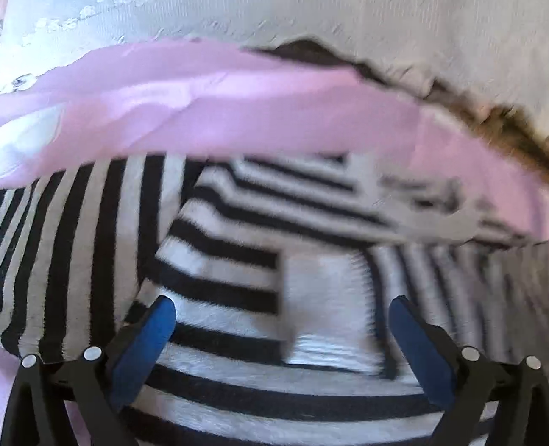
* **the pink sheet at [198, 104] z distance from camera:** 251 mm
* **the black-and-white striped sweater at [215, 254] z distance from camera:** 148 mm
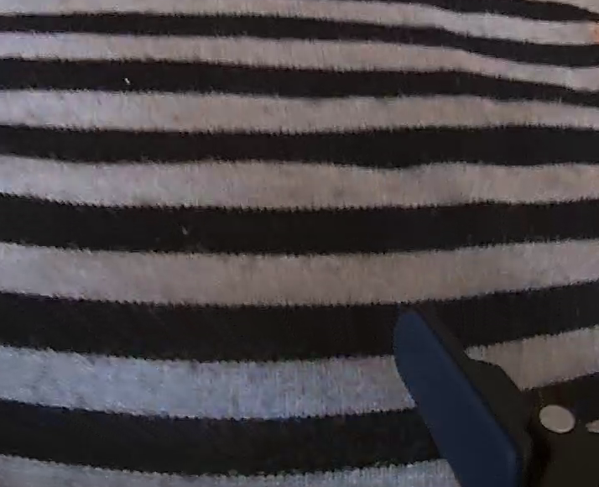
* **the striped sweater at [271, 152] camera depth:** 152 mm
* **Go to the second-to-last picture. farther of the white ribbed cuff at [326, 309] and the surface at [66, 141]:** the surface at [66, 141]
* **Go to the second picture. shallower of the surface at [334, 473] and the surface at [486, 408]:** the surface at [486, 408]
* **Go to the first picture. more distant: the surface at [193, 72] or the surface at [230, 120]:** the surface at [193, 72]
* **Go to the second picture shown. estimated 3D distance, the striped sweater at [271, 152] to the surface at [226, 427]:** 79 mm
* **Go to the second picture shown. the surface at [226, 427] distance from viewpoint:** 118 mm
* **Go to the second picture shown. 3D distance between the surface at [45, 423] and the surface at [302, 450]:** 62 mm
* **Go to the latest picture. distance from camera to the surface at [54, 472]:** 105 mm
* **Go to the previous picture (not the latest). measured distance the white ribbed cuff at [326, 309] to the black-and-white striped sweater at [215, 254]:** 71 mm
